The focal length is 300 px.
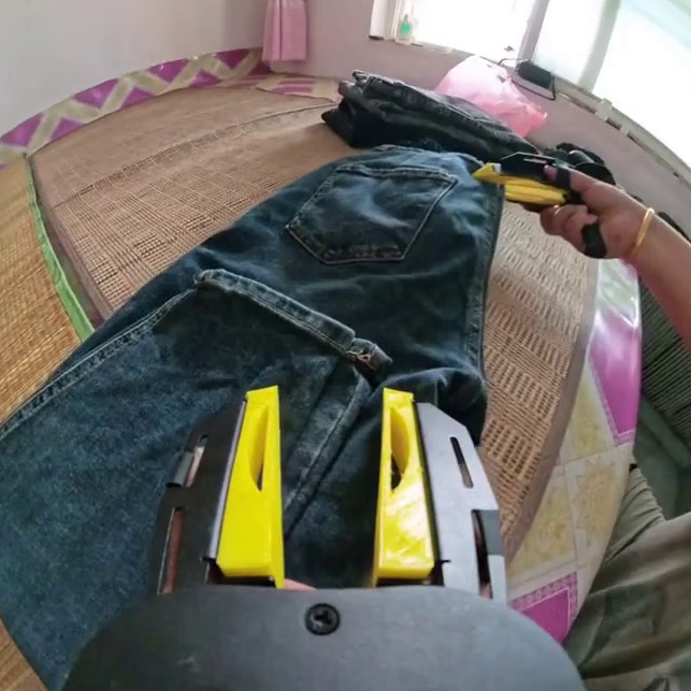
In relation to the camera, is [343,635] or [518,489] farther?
[518,489]

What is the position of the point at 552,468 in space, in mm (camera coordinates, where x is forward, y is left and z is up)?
(252, -215, -117)

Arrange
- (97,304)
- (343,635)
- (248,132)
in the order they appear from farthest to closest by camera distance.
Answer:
1. (248,132)
2. (97,304)
3. (343,635)

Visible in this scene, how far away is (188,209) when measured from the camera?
0.440m

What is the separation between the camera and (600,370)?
0.347 meters

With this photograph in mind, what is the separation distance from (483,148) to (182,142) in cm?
78.8

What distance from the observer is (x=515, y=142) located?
64.9 centimetres

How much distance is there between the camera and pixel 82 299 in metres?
0.302

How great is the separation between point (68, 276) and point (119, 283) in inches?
4.51

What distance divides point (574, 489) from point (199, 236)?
1.847ft

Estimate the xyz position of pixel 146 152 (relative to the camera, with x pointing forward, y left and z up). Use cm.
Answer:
(63.5, 52.6, 55.0)

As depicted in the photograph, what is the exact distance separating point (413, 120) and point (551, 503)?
0.793m

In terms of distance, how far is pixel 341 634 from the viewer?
0.126 feet

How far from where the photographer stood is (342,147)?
65.6 cm

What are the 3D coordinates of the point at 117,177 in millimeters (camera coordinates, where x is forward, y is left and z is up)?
(535, 519, 415)

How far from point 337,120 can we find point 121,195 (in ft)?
1.870

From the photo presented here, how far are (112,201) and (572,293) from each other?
850 mm

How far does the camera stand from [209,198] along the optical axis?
464mm

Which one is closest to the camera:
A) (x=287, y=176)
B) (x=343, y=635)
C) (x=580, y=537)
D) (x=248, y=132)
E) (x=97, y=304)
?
(x=343, y=635)

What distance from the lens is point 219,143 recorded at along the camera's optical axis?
0.650 meters

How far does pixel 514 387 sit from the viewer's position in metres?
0.289

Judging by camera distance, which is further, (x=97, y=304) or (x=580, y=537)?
(x=97, y=304)
